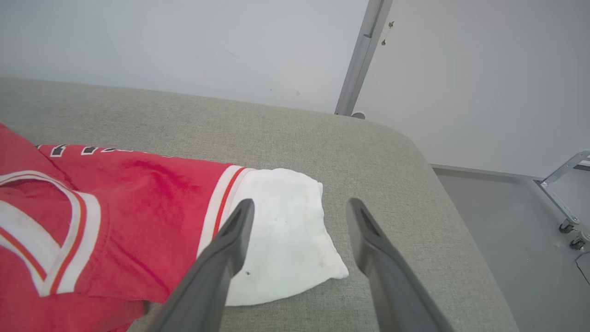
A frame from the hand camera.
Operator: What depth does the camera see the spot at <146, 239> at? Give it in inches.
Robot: It's 6.6 in away.
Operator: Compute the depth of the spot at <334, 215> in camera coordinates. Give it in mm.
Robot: I'd say 250 mm.
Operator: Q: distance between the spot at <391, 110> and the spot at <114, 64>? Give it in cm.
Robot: About 69.2 cm, straight-line.
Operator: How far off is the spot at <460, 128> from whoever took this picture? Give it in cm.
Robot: Estimated at 71.9 cm.
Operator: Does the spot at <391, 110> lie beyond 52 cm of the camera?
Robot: Yes
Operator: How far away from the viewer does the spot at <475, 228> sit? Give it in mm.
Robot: 759 mm.
